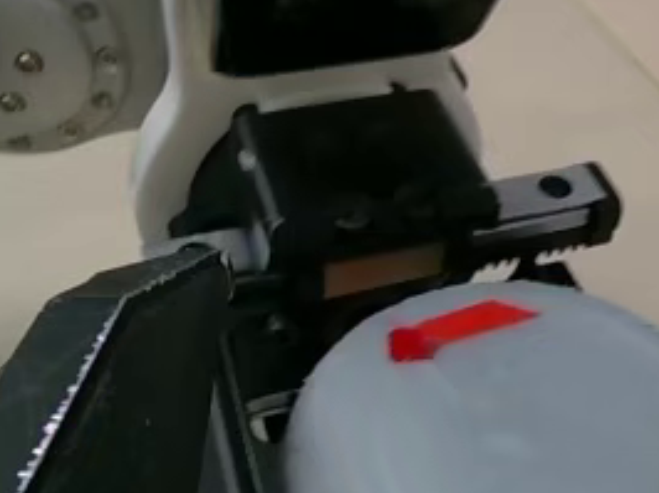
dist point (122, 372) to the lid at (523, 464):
4.4 cm.
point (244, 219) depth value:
16.2 cm.
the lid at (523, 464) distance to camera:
9.8 cm.
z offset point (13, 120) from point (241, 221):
6.4 cm.
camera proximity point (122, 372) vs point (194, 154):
Point (122, 372).
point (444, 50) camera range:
16.8 cm.
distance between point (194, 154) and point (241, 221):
1.8 cm.
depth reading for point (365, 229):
14.7 cm.
